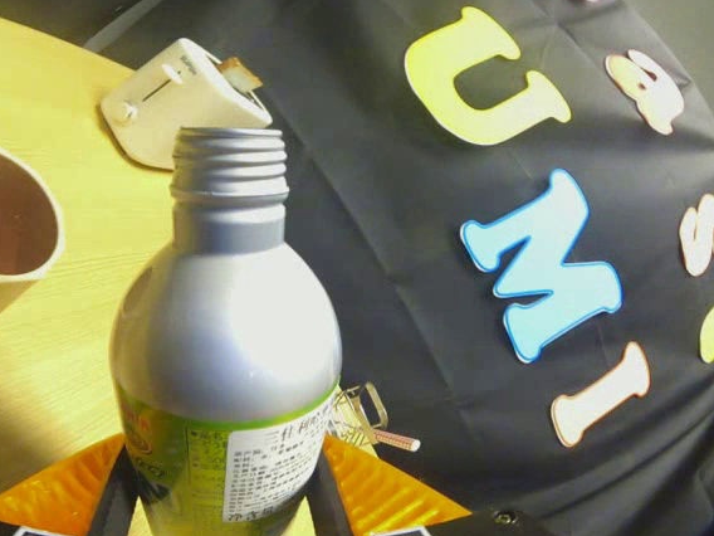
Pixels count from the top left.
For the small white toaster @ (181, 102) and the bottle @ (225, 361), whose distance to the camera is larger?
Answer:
the small white toaster
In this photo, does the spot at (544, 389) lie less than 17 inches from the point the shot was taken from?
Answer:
no
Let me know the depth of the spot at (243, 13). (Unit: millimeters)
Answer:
769 millimeters
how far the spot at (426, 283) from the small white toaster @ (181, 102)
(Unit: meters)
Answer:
0.553 meters
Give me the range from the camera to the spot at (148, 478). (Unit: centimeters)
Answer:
9.3 centimeters
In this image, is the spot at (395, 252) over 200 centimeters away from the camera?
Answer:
no
